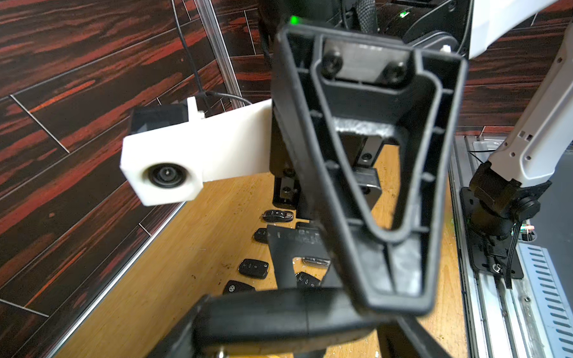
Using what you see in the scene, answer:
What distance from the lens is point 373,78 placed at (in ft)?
0.224

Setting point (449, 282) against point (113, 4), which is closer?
point (449, 282)

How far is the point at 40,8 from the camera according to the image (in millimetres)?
382

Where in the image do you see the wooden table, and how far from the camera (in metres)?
(176,270), 0.512 metres

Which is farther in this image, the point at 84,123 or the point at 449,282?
the point at 84,123

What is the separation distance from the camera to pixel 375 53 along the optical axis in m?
0.064

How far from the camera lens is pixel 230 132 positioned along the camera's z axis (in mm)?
115

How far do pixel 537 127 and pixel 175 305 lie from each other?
2.203 ft

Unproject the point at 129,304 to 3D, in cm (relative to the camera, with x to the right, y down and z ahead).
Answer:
(-34.2, 25.7, 47.5)

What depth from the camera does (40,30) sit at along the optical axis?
38.5 centimetres

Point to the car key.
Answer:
[238,288]

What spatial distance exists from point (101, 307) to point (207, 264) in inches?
9.44

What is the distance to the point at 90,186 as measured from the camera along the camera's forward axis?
479 millimetres

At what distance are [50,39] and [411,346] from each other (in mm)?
631

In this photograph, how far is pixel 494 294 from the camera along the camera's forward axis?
355mm

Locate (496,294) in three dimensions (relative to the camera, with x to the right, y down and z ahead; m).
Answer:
(0.358, 0.184, 0.355)

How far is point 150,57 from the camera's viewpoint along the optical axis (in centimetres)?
55.5

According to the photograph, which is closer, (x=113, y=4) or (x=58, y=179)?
(x=58, y=179)
